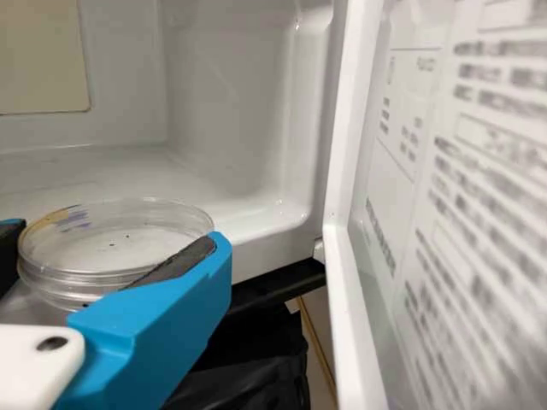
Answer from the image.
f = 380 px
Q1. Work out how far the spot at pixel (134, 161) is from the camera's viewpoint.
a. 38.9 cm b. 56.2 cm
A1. a.

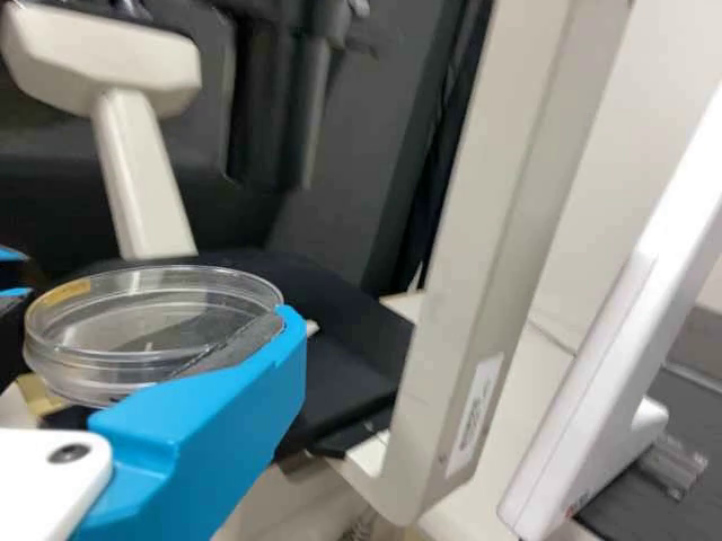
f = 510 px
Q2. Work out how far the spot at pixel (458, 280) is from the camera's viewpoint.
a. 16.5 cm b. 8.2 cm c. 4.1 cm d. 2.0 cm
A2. a.

